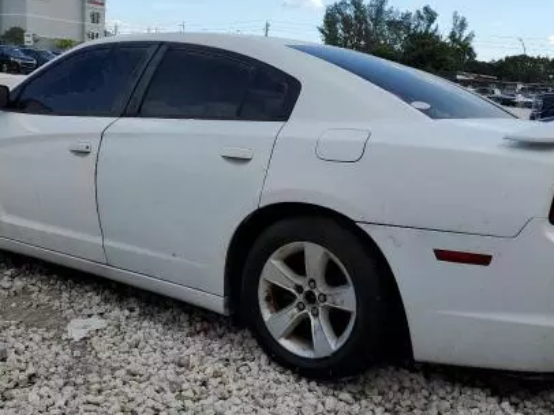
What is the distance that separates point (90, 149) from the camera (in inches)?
158

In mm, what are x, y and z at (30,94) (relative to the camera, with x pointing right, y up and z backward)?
(-1454, 664, -4532)

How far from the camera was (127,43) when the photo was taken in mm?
4221

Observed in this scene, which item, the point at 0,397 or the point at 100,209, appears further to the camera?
the point at 100,209

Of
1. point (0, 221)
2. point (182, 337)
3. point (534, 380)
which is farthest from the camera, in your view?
point (0, 221)

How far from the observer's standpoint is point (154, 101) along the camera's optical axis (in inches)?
154

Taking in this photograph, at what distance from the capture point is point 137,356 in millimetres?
3596

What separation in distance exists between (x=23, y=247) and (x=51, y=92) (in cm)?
92

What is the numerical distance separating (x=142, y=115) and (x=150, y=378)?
1.34 m

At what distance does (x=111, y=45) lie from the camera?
431cm

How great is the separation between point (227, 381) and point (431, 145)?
1352 mm

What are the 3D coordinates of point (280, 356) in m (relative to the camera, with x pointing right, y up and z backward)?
(0.02, -0.67, -3.42)

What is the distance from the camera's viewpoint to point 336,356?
10.6ft

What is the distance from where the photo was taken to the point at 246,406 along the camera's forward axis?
314cm

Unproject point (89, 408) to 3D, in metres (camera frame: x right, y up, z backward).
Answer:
(-0.76, -0.81, -3.07)

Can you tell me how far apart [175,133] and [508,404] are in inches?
76.4

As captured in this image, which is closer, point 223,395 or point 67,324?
point 223,395

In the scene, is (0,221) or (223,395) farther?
(0,221)

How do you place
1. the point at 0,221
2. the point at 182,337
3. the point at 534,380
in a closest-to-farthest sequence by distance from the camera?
the point at 534,380
the point at 182,337
the point at 0,221

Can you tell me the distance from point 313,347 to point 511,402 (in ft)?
2.84

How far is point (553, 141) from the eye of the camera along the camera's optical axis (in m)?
2.83

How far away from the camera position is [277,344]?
3.42 m

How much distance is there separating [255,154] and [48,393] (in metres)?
1.35
